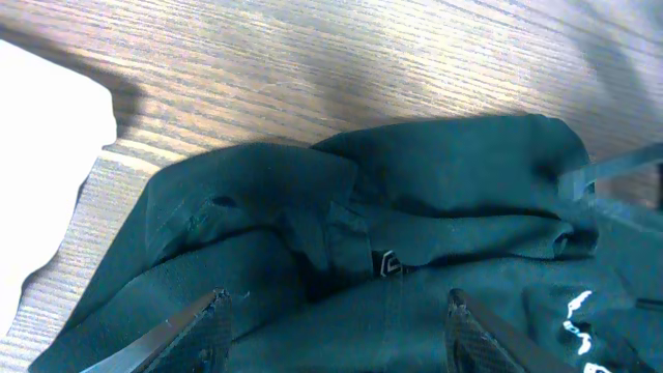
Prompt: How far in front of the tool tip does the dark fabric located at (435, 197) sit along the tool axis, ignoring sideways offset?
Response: approximately 128 mm

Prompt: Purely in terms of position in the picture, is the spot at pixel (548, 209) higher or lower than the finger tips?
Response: higher

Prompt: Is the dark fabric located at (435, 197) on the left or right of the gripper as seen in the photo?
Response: right

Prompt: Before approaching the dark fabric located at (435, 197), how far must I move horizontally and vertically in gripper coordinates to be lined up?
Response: right 68 mm; down 33 mm

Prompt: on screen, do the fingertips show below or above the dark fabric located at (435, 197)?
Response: below

